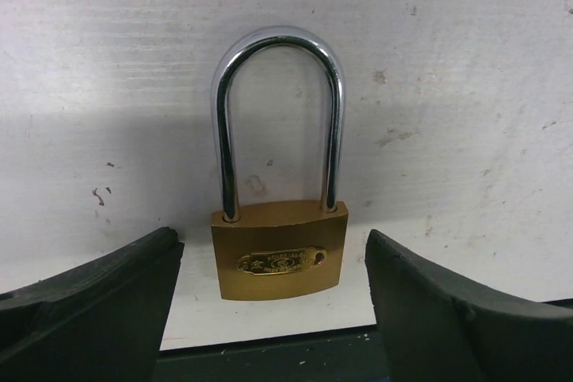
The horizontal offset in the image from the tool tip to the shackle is 0.3 cm to the right.
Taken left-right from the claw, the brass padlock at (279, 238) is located 0.4 cm to the right.
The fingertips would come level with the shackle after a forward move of 2.7 cm.
